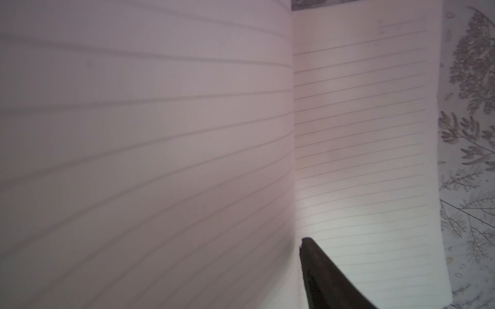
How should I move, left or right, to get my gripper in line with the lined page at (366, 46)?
right

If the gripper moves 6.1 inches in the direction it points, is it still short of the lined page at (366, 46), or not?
no

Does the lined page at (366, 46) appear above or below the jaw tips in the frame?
above

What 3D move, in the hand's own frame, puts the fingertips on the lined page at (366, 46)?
3.1 inches right, 3.7 inches up and 2.6 inches forward

